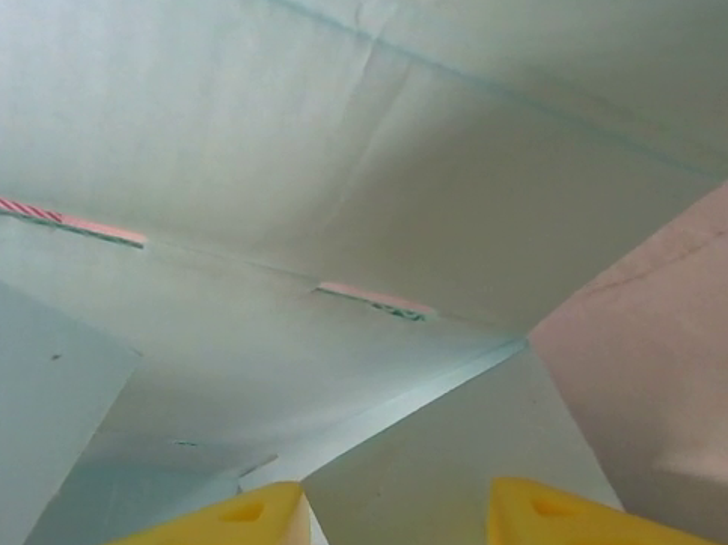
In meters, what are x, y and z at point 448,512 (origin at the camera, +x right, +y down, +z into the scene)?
(0.014, 0.039, 0.094)

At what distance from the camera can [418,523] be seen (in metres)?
0.09

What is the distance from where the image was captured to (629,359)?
113 mm

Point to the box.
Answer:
(365, 121)

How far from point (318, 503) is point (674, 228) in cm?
7.8

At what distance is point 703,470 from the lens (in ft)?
0.33

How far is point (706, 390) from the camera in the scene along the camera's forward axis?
0.10m

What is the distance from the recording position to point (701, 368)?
101 millimetres

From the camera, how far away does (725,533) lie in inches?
3.88

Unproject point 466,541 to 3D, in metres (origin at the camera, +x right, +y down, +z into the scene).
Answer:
(0.016, 0.043, 0.092)

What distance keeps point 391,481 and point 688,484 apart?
5.6 cm

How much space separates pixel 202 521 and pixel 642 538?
54mm

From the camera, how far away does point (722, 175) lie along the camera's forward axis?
96 millimetres

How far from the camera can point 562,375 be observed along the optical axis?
0.13 meters
